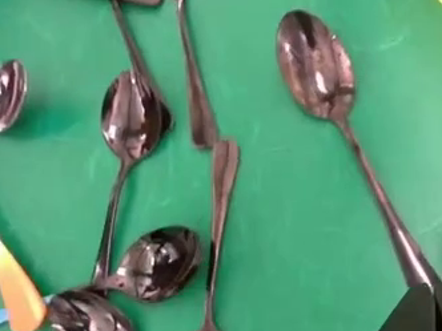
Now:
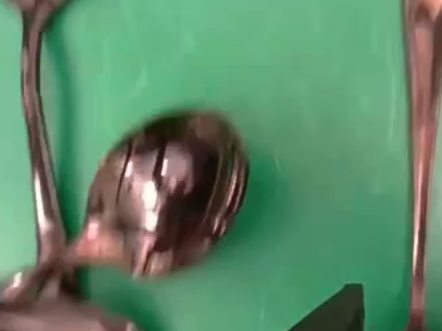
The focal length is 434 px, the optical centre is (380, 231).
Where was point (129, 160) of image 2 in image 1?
[148, 243]
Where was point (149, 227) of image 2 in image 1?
[150, 275]
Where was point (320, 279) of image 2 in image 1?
[230, 316]
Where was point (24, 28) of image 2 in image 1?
[120, 168]
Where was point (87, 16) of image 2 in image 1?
[150, 167]
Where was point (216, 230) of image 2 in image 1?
[182, 279]
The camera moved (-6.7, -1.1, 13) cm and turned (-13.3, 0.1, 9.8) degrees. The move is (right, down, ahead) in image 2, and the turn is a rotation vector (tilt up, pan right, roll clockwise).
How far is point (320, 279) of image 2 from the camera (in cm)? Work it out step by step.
Match in image 1: (230, 316)
Lens distortion: small
Corrected for the turn = (230, 316) rotated by (13.3, -0.1, -9.8) degrees = (241, 238)
Shift in x = 241 - 320 = -79 px
Pixels from centre = 241 - 380 = -139 px
Depth = (focal length × move right - pixels from centre × move ahead) / shift = (434 × (-6.7) - (-139) × 13) / (-79) = (-2907.8 - (-1807)) / (-79) = -1100.8 / (-79) = 13.9 cm
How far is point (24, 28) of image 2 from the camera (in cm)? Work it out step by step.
Match in image 1: (120, 168)
Lens distortion: too large to triangulate
Depth by eye ≈ 13.3 cm
